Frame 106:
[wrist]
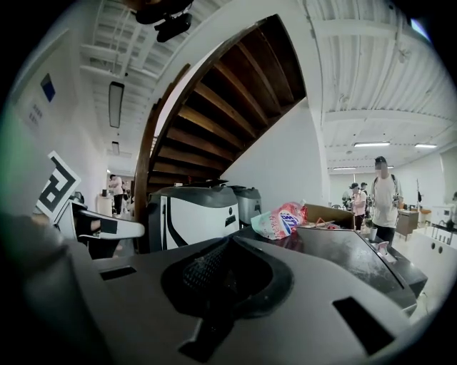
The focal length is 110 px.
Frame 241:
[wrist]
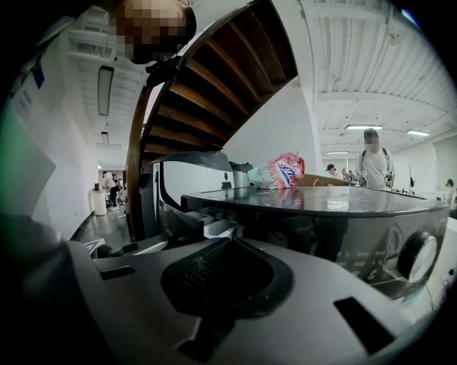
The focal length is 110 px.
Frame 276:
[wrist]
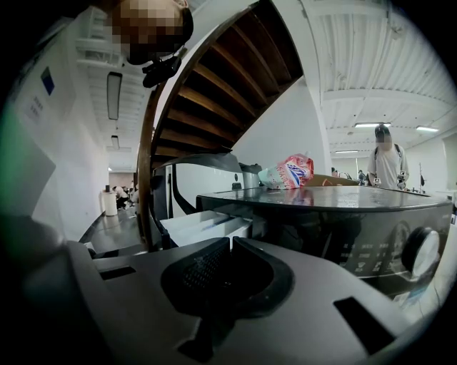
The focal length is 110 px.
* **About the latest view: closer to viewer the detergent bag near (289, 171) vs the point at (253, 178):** the detergent bag near (289, 171)
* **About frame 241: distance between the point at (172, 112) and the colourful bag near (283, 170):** 1.4 meters
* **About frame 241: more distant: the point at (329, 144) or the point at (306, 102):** the point at (329, 144)
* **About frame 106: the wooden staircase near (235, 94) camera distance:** 1.0 meters
